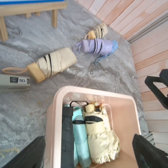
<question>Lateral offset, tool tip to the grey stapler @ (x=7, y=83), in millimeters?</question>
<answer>Left: 176 mm</answer>
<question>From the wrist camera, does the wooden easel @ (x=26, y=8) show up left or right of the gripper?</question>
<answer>Left</answer>
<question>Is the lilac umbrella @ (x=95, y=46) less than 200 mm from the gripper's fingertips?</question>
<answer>Nope</answer>
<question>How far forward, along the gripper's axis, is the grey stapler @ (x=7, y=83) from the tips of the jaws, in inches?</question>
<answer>4.8 in</answer>
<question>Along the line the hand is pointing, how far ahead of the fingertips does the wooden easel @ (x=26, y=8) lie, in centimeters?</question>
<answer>21.5 cm</answer>
